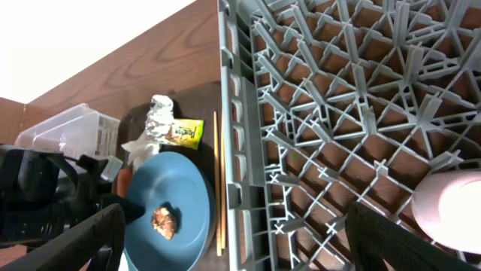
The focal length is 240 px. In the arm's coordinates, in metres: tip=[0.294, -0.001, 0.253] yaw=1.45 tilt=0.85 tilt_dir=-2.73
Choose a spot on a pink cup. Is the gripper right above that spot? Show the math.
Pink cup: at (451, 207)
Where the gripper would land: (339, 210)
Gap right in the picture ≈ 0.092 m
Gap up in the picture ≈ 0.006 m
Picture right, in the arm's axes = (cos(yaw), sin(yaw)) = (cos(1.45), sin(1.45)) = (0.121, 0.993)
Picture up, in the arm's axes = (-sin(yaw), cos(yaw)) = (-0.993, 0.121)
Move = gap right × picture right + gap up × picture up = 0.092 × (0.121, 0.993) + 0.006 × (-0.993, 0.121) = (0.005, 0.092) m
New position = tip + move = (0.294, -0.001) + (0.005, 0.092) = (0.299, 0.091) m
Distance to move = √(0.005² + 0.092²) = 0.092 m
Lined up (within 0.02 m)? 0.092 ≥ 0.02, so no
